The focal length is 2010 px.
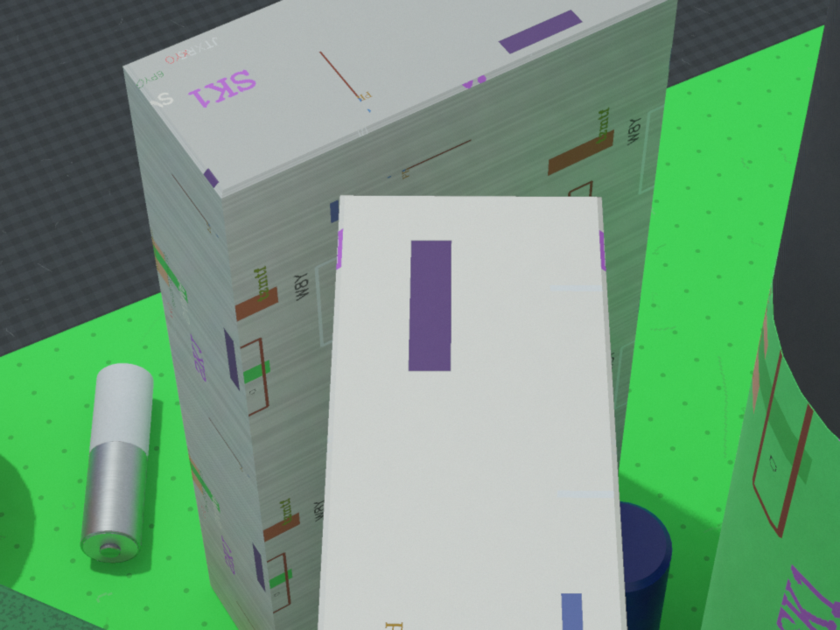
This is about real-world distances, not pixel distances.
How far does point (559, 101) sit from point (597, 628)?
123 mm

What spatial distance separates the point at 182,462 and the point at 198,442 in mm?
81

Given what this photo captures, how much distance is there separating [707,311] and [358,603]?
27.9cm

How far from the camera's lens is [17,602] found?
0.435 metres

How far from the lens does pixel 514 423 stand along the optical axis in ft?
0.929

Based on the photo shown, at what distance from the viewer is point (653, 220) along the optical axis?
0.549 metres

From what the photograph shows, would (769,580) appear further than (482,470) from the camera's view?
Yes

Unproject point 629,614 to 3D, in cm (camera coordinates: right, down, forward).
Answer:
(4.6, 6.6, 44.3)

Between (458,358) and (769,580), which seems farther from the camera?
(769,580)

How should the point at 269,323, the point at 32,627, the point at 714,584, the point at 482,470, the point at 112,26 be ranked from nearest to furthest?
the point at 482,470, the point at 269,323, the point at 714,584, the point at 32,627, the point at 112,26

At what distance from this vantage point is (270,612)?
0.429 meters

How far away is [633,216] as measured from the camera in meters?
0.396

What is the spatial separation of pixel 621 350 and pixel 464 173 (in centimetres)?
8.9

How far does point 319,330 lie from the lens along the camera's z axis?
365mm

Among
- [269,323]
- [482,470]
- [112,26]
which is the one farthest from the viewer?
[112,26]

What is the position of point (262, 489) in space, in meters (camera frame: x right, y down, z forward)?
(-0.031, 0.034, 0.391)

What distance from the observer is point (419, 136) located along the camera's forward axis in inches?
13.44

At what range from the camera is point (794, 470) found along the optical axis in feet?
1.088

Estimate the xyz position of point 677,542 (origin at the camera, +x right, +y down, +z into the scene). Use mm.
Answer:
(62, 55, 484)

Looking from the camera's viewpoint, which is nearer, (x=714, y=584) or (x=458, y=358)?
(x=458, y=358)

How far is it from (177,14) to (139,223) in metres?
0.239

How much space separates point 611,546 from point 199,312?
0.406 feet

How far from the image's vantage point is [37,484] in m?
0.496
